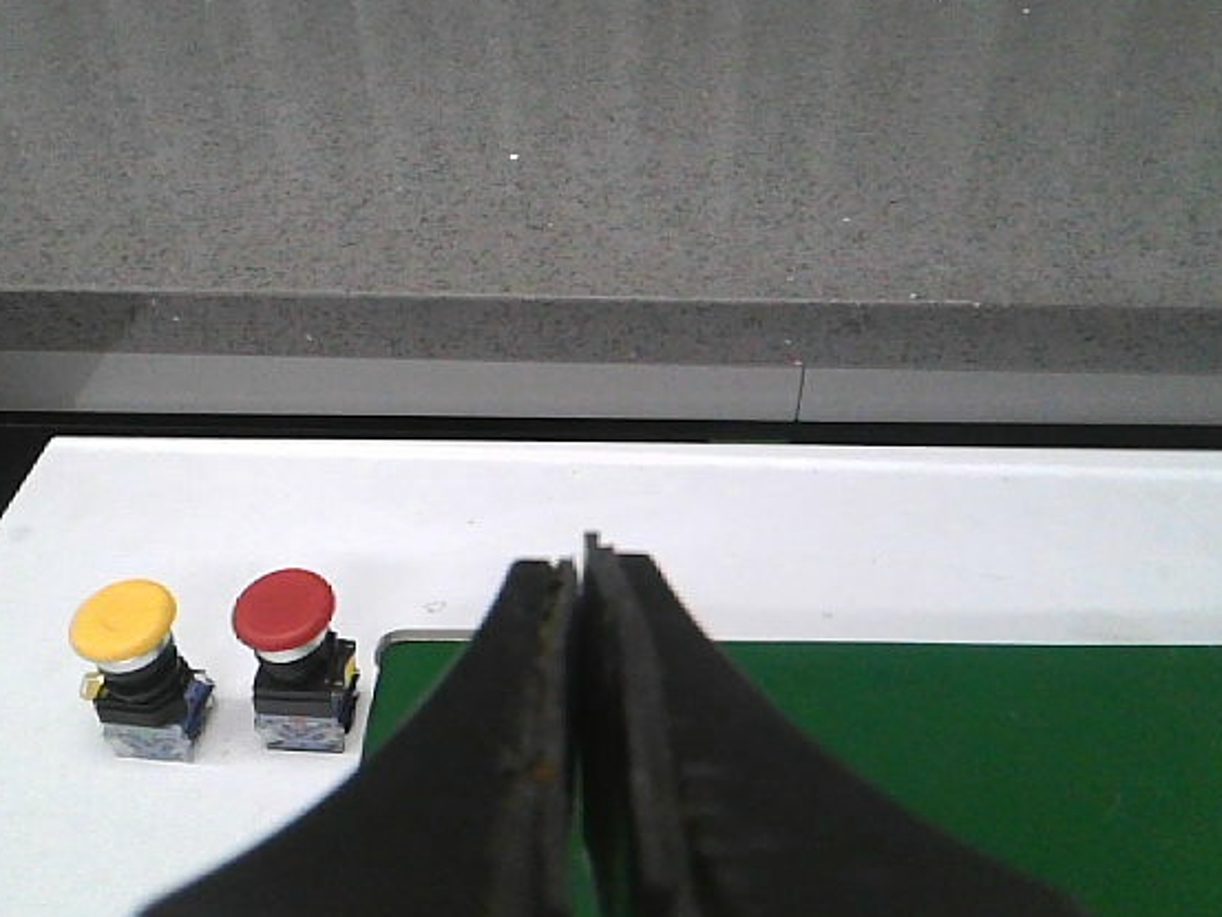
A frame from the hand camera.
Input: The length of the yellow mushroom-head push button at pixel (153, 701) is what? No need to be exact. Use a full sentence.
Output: Measured end to end, the yellow mushroom-head push button at pixel (153, 701) is approximately 0.08 metres.
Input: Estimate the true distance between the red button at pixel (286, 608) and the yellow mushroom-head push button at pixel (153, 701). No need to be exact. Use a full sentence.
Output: The yellow mushroom-head push button at pixel (153, 701) lies at a distance from the red button at pixel (286, 608) of about 0.07 metres.
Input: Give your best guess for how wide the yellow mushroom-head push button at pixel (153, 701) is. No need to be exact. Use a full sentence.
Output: In reality, the yellow mushroom-head push button at pixel (153, 701) is 0.04 metres wide.
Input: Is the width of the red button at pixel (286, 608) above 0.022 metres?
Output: yes
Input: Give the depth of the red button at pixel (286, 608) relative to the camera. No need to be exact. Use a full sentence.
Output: In camera coordinates, the red button at pixel (286, 608) has a depth of 0.42 metres.
